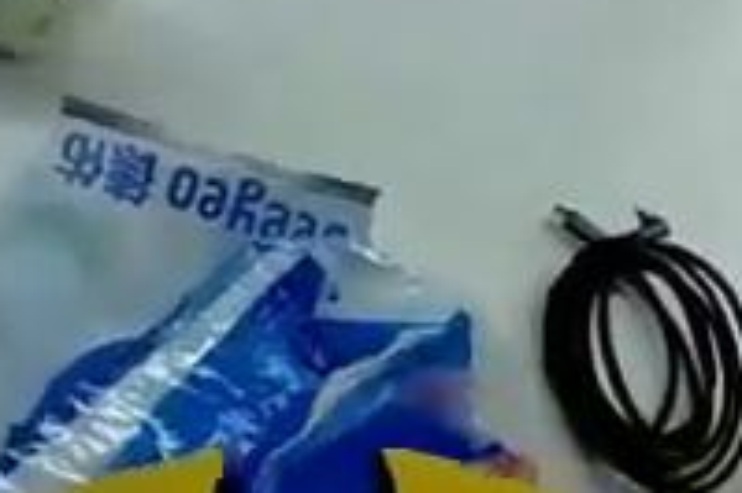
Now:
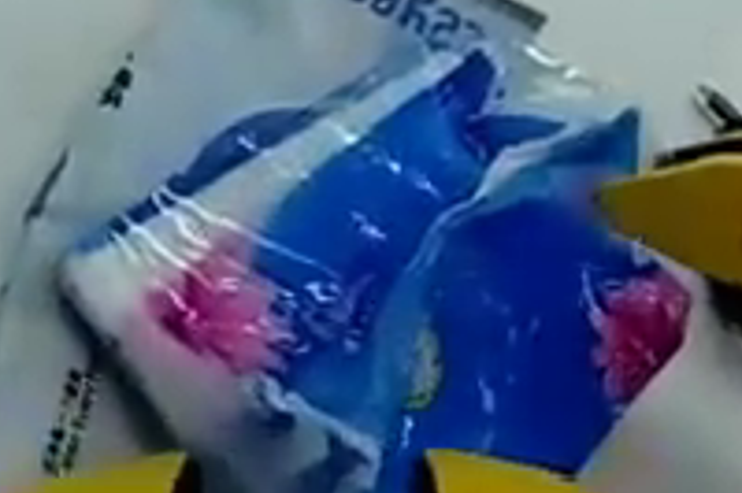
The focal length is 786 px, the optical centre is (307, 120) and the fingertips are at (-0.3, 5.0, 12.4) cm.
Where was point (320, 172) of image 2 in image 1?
[160, 409]
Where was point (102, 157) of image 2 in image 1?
out of view
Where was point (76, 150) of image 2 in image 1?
out of view
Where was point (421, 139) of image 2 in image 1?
[255, 358]
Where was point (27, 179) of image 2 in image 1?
out of view
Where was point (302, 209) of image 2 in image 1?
[146, 450]
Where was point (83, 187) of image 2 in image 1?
out of view
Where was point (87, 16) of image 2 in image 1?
out of view
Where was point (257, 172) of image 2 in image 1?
[98, 418]
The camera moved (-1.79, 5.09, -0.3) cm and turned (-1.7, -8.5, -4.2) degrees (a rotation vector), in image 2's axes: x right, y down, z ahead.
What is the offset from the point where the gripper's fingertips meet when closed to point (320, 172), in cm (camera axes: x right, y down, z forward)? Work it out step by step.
Match in image 1: (160, 409)
Lens distortion: too large to triangulate
Depth ≈ 17.7 cm
Right of the camera = (x − centre x) × depth / focal length = (320 − 307) × 17.7 / 786 = 0.3 cm
Down from the camera = (y − centre y) × depth / focal length = (172 − 120) × 17.7 / 786 = 1.2 cm
From the fingertips = (right, down, depth) − fingertips = (0.3, 1.2, 17.7) − (-0.3, 5.0, 12.4) = (0.6, -3.8, 5.3) cm
Between the fingers? no
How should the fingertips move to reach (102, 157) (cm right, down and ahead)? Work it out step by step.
Match in image 1: out of view, so can't triangulate
Depth ≈ 16.9 cm
Right of the camera = (x − centre x) × depth / focal length = (102 − 307) × 16.9 / 786 = -4.4 cm
Down from the camera = (y − centre y) × depth / focal length = (157 − 120) × 16.9 / 786 = 0.8 cm
From the fingertips = (right, down, depth) − fingertips = (-4.4, 0.8, 16.9) − (-0.3, 5.0, 12.4) = (-4.1, -4.2, 4.5) cm
Between the fingers? no
